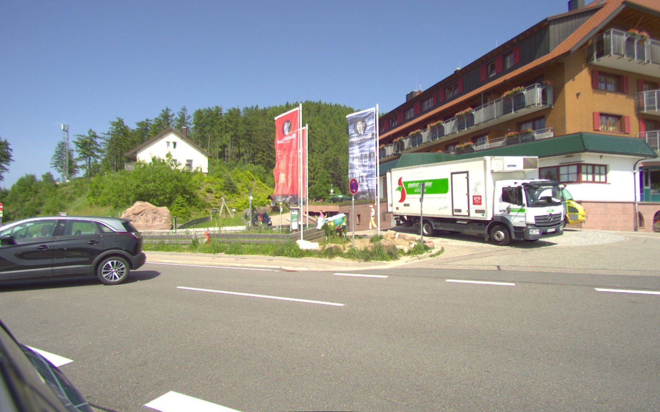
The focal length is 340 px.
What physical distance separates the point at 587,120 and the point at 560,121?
6.94ft

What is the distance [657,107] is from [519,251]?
2225 centimetres

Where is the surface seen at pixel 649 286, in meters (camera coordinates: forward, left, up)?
(7.08, -6.70, -1.64)

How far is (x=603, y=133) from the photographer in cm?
2190

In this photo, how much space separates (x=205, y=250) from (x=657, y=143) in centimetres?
3129

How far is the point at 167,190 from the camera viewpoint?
33395 mm

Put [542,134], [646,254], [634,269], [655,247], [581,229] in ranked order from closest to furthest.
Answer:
[634,269]
[646,254]
[655,247]
[581,229]
[542,134]

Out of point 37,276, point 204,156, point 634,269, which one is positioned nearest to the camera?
point 37,276

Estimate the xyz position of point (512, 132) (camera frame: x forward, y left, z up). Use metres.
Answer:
(25.68, -14.02, 5.32)

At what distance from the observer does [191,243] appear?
1602 centimetres

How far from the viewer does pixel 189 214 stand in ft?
117

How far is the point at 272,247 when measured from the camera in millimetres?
14064

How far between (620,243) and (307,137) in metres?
14.4

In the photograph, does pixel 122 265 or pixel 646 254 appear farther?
pixel 646 254

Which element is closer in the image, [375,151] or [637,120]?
[375,151]

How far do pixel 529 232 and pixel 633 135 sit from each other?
1999cm

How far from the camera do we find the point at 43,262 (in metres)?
7.32

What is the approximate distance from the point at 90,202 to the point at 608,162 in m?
48.3

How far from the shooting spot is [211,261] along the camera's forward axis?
41.4ft

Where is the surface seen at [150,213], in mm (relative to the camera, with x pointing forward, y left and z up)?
(26849, 13650, -643)

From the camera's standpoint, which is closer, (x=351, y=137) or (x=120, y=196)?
(x=351, y=137)

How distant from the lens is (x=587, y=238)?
51.0 feet

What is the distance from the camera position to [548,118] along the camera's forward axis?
24173mm
